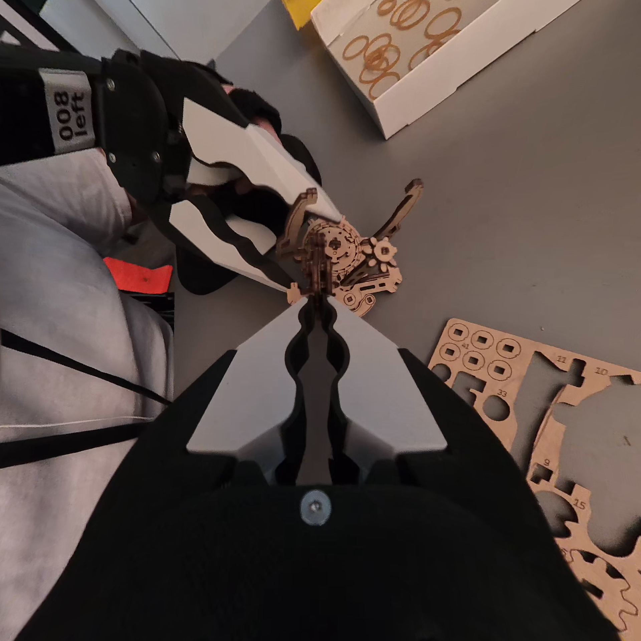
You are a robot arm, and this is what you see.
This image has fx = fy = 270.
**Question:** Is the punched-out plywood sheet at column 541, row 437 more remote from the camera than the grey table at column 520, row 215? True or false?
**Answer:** False.

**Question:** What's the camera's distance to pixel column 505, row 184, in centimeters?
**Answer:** Estimated at 16.3 centimeters.

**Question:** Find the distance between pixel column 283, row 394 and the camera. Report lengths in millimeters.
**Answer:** 78 millimeters, roughly.

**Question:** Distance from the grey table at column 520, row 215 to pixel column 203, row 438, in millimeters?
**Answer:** I get 191 millimeters.

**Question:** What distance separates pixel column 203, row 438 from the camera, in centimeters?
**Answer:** The depth is 6.7 centimeters.

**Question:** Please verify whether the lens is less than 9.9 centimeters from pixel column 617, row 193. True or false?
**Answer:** False.

